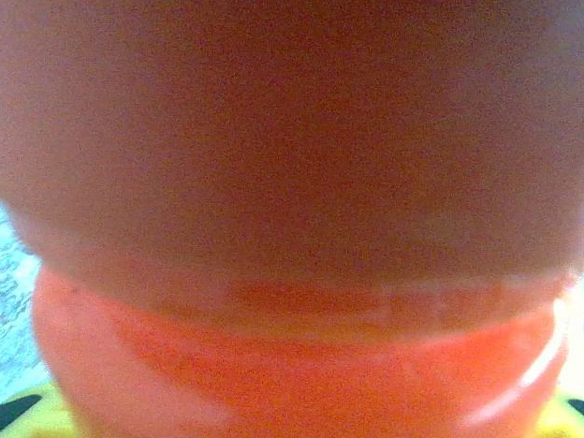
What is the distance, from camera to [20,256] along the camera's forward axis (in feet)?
1.10

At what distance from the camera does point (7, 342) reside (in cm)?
27.8

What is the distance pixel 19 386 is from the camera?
0.26 metres

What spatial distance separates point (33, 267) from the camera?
1.085 feet

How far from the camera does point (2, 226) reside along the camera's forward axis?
349 millimetres

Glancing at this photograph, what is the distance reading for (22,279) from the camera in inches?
12.55
